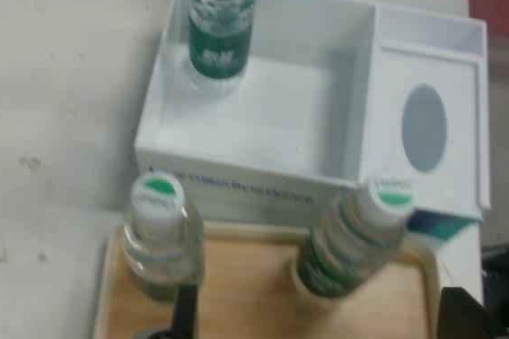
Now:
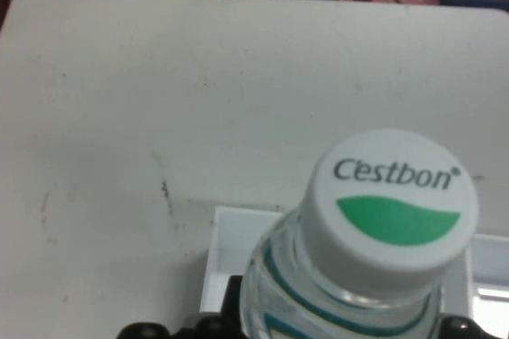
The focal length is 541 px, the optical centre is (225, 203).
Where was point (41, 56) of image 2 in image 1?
out of view
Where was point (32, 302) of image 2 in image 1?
[19, 62]
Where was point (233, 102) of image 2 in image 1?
out of view
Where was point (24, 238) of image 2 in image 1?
[12, 12]
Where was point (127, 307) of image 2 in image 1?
[100, 72]
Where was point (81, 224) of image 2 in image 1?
[62, 5]
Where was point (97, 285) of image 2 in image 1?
[75, 54]
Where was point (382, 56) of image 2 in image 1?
out of view
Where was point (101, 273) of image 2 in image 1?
[79, 44]
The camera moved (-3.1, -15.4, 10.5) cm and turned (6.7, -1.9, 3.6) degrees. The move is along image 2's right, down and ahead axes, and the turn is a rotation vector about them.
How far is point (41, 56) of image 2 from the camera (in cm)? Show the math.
In image 1: out of view, so can't triangulate
Depth ≈ 61.5 cm
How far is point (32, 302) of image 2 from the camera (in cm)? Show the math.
In image 1: (19, 62)
Lens distortion: small
Corrected for the turn = (19, 62) rotated by (-6.7, 1.9, -3.6) degrees = (37, 141)
Parallax in y = 141 - 302 = -161 px
Pixels from centre = 141 - 203 = -62 px
Depth = (focal length * move down - pixels from centre * move ahead) / parallax = (541 * (-15.4) - (-62) * 10.5) / (-161) = (-8331.4 - (-651)) / (-161) = -7680.4 / (-161) = 47.7 cm
